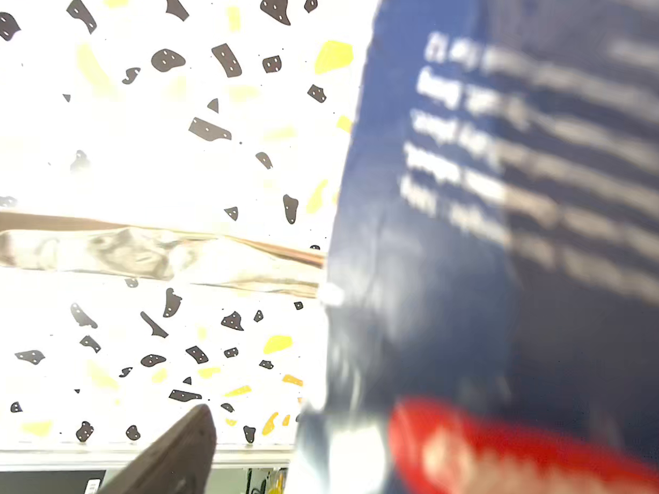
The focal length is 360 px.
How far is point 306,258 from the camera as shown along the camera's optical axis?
204 mm

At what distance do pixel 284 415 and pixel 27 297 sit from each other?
48.8 centimetres

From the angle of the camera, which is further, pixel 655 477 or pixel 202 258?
pixel 202 258

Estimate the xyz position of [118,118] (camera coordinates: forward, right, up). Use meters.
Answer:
(0.554, -0.288, 0.171)

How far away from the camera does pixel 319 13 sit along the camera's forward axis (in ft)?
1.562

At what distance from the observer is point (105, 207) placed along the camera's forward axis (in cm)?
61.6

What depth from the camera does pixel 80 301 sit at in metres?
0.690

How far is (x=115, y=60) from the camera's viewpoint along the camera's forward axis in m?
0.519

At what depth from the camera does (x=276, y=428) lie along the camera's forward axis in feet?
2.764

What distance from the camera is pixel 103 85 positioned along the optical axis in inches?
21.00

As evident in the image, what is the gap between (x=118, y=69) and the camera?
1.718 ft

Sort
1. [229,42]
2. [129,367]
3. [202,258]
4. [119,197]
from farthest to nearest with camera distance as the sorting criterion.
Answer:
[129,367] → [119,197] → [229,42] → [202,258]

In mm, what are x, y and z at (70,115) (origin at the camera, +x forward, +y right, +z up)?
(554, -347, 172)

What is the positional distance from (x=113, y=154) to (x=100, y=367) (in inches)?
14.98

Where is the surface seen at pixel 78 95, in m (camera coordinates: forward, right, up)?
(0.541, -0.331, 0.194)

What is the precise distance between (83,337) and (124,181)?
0.951 feet

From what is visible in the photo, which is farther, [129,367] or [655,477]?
[129,367]

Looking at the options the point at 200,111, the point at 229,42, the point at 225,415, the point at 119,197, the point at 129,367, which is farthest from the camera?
the point at 225,415

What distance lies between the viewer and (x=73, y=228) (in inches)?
7.37

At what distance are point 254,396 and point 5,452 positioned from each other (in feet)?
1.494

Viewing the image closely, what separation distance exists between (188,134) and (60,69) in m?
0.162

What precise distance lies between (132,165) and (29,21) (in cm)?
19.0
